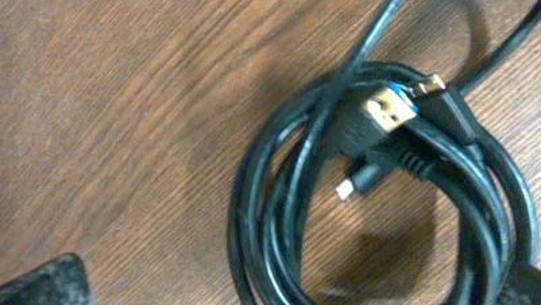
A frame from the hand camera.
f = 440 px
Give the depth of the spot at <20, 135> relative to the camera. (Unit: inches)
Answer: ~8.6 in.
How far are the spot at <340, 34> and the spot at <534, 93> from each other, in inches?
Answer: ~3.3 in.
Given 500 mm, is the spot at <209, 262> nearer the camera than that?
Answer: Yes.
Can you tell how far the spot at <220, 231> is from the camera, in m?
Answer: ~0.202 m.
